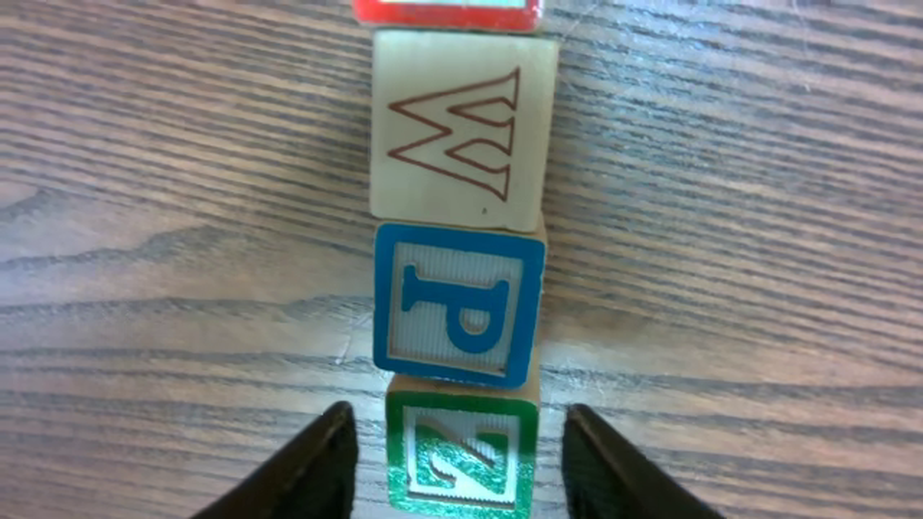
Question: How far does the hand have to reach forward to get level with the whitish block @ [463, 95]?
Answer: 6 mm

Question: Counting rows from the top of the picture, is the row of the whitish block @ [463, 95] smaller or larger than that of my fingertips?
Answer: smaller

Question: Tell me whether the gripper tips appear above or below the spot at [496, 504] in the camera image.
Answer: above

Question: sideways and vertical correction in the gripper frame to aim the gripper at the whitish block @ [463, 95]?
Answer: right by 1 mm, up by 64 mm

